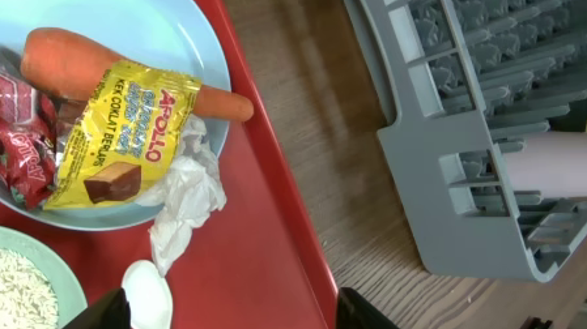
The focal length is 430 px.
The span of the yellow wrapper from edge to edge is 5 centimetres.
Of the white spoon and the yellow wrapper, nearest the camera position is the yellow wrapper.
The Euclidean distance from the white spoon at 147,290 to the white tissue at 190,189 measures 8 centimetres.
